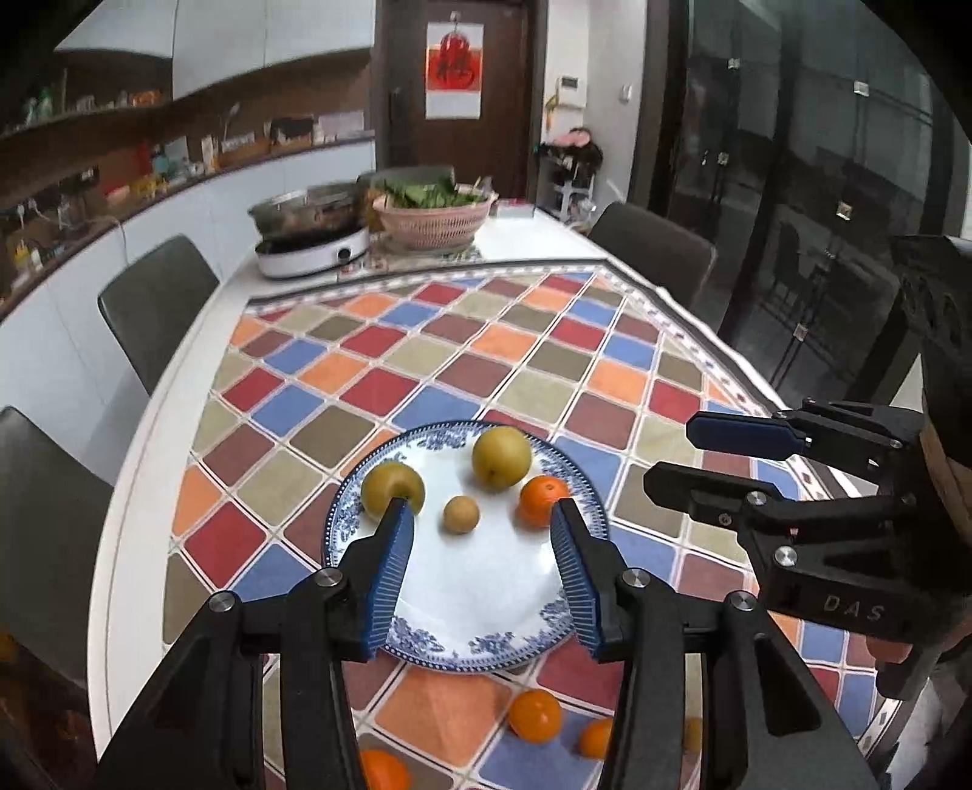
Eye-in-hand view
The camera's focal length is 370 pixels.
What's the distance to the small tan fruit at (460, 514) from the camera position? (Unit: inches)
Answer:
10.7 inches.
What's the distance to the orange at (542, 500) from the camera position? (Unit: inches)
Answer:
10.6 inches.
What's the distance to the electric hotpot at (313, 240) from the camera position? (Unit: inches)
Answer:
24.1 inches.
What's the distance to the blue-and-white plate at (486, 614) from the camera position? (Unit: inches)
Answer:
9.1 inches.
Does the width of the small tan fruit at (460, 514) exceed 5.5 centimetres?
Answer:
No.
